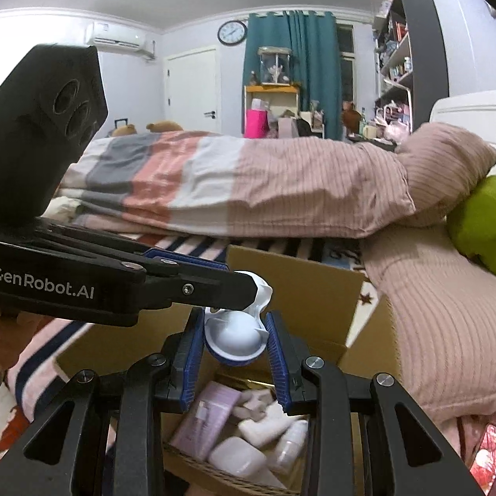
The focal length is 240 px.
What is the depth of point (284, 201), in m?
0.509
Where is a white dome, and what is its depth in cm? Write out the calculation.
Location: (236, 334)
Endpoints: (204, 315), (260, 319)
Size in the image = sqrt((260 - 204)^2 + (319 - 315)^2) = 56 px
Physical size ≈ 2.7 cm
Depth = focal length * physical size / size in the image = 240 * 2.7 / 56 = 11.6 cm
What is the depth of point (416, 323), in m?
0.251
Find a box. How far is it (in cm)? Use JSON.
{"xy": [311, 285], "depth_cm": 20.1}
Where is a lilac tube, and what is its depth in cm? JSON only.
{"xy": [209, 414], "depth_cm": 20.1}
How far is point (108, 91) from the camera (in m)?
2.097
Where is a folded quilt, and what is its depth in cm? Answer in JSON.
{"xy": [232, 184], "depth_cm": 56.8}
